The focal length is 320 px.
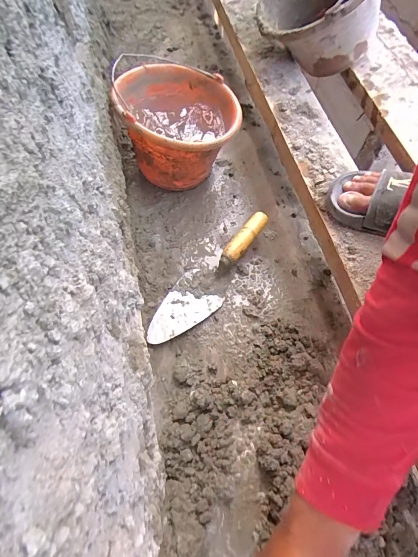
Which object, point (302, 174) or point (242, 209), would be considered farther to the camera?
point (242, 209)

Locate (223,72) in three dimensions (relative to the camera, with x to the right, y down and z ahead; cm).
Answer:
(4.3, -59.9, 92.3)

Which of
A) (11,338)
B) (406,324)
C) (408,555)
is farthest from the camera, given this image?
(408,555)

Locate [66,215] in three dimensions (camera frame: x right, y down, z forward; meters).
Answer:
(-0.107, -0.047, 0.238)

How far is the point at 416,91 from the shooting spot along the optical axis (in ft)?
2.043

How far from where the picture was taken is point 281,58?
2.185 feet

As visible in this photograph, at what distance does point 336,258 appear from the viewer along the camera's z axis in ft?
1.610

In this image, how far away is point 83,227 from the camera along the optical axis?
0.279 meters

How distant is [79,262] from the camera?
0.258 meters

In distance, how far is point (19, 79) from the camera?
0.668 ft

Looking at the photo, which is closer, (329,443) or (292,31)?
(329,443)

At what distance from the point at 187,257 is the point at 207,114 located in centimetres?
30.2

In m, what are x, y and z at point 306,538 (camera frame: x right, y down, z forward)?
(0.083, 0.221, 0.270)

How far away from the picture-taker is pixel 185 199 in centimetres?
68.9

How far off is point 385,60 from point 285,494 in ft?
2.707

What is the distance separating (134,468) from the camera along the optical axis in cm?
27.1

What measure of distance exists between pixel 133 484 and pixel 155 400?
0.235m

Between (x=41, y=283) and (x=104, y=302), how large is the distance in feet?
0.409

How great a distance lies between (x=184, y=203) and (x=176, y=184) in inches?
1.65

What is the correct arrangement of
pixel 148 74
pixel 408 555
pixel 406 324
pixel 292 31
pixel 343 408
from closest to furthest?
pixel 406 324
pixel 343 408
pixel 408 555
pixel 292 31
pixel 148 74

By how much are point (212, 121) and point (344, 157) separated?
0.274m

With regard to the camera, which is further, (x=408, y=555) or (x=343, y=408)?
(x=408, y=555)

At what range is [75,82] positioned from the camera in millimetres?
374
